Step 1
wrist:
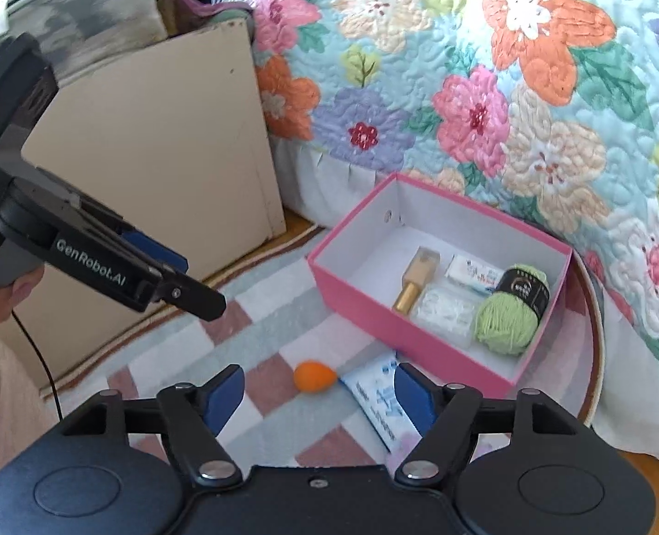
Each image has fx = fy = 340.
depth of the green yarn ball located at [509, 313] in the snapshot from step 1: 14.0 in
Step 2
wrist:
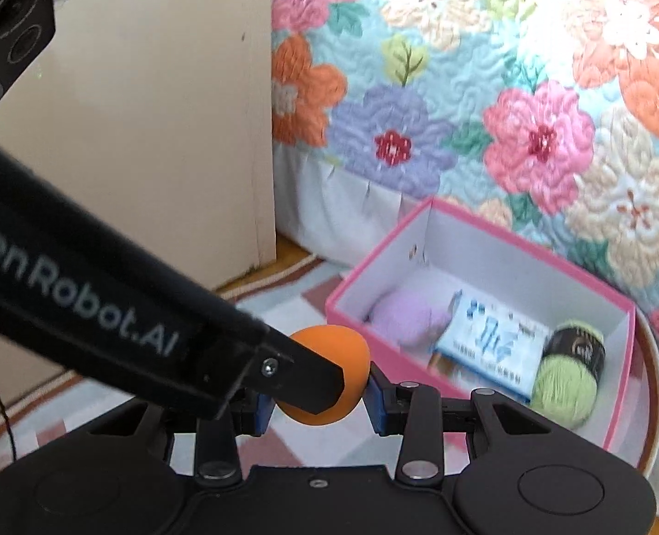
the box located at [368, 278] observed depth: 13.3 in
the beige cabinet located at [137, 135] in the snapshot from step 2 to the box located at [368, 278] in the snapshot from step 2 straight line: 10.5 in
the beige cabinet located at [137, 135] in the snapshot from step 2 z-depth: 10.6 in
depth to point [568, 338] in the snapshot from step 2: 11.3 in
